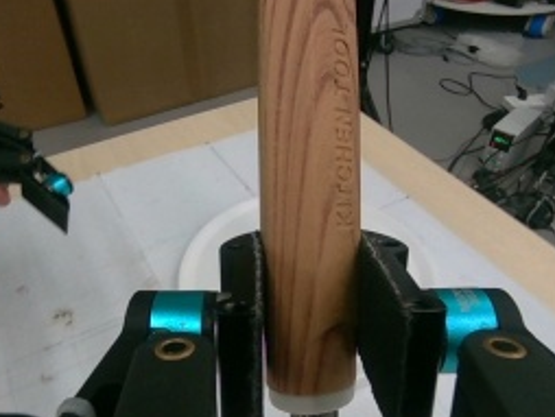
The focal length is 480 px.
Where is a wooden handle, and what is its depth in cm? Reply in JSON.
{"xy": [309, 73], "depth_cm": 9.0}
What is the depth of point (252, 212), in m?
0.446
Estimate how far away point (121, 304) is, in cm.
38.4
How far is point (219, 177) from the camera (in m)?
0.503
